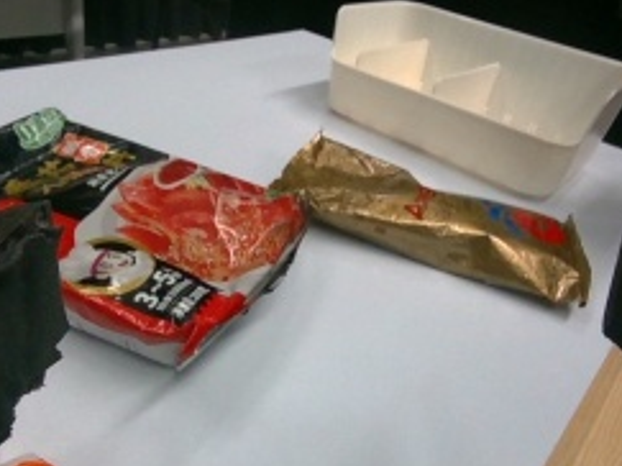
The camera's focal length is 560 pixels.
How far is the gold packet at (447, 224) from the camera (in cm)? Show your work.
Actual span: about 18.7 cm
Endpoints: (286, 171), (589, 272)
Span in the image = sqrt((589 - 286)^2 + (272 - 171)^2) = 319 px
Distance = focal length * actual span / span in the image = 560 * 18.7 / 319 = 32.8 cm
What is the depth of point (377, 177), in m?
0.353
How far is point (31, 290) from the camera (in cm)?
7.4
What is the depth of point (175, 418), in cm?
21.6
